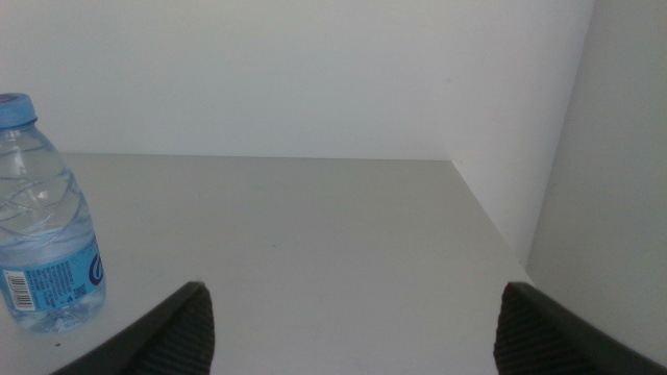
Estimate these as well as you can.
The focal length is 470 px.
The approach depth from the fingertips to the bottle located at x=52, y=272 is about 0.171 meters.
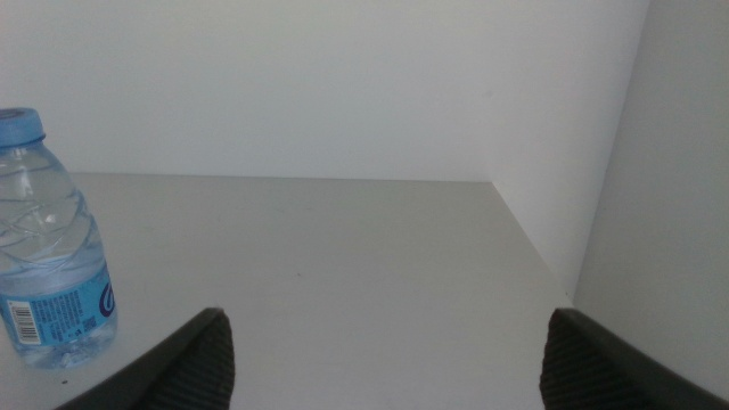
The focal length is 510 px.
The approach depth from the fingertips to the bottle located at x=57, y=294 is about 0.171 meters.
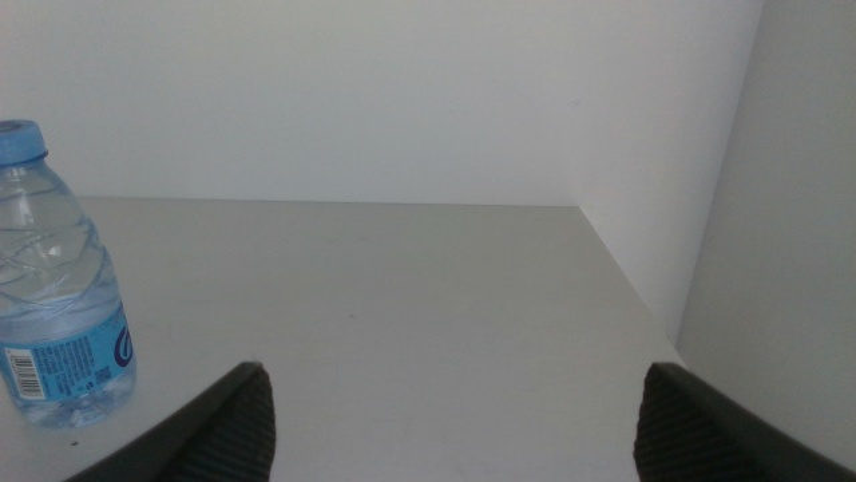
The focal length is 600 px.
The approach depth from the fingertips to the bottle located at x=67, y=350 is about 0.171 meters.
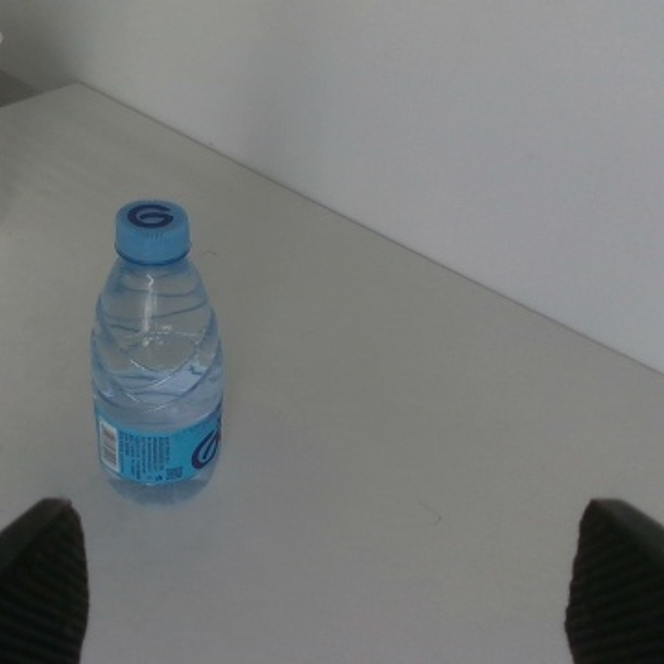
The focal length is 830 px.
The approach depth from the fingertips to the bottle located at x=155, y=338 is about 0.238 meters.
